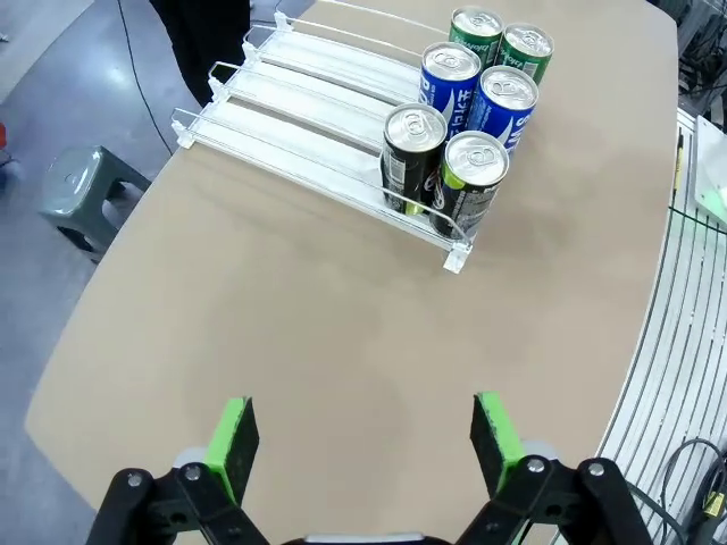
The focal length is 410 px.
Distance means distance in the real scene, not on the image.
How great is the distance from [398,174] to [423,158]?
0.114 feet

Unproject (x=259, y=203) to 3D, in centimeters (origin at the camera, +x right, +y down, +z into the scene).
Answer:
(-11.8, -8.0, 44.2)

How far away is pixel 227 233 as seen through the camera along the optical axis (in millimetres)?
434

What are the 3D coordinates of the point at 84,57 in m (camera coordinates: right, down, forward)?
(-1.753, -1.367, 1.860)

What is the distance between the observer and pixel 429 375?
1.252ft

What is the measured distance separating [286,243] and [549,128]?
0.351m

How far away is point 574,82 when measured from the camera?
48.2cm

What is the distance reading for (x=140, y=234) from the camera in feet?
1.446

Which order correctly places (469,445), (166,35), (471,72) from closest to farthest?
(471,72) → (469,445) → (166,35)

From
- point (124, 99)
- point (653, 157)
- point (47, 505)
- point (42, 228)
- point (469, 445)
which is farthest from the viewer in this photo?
point (124, 99)

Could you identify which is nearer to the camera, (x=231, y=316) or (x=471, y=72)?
(x=471, y=72)

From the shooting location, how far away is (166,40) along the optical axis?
5.937 ft

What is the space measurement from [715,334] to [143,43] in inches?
105.67

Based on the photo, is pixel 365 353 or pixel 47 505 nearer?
pixel 365 353

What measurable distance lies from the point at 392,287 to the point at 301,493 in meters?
0.223

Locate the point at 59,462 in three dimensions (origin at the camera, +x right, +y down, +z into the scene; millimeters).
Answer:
(-373, 229, 361)

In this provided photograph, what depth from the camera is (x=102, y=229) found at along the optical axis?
3.683ft

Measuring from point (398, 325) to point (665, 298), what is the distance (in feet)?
1.499

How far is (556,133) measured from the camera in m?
0.456

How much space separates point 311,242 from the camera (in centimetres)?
42.6

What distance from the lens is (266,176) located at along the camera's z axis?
0.453 meters

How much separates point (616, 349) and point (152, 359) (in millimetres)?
499

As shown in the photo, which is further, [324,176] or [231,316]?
[324,176]
